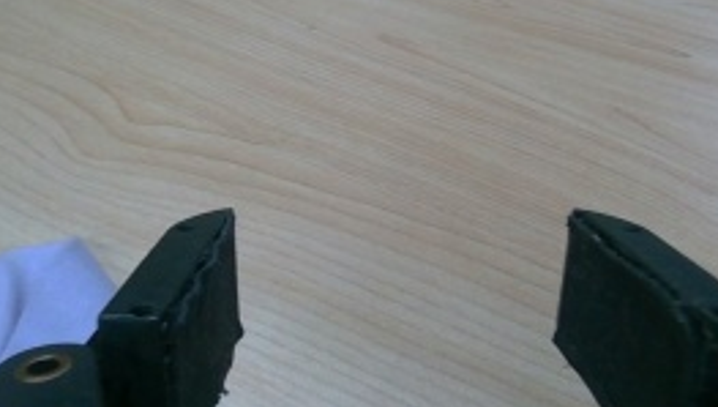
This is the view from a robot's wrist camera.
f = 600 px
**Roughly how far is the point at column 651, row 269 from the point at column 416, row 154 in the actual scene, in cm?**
Around 16.9 cm, point to point.

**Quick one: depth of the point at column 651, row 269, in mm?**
80 mm, roughly.

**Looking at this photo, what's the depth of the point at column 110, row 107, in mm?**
Estimated at 261 mm.

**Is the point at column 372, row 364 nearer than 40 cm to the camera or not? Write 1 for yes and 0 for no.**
1

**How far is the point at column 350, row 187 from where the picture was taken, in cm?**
Estimated at 23.5 cm.

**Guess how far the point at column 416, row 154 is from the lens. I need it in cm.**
It's roughly 24.6 cm from the lens.

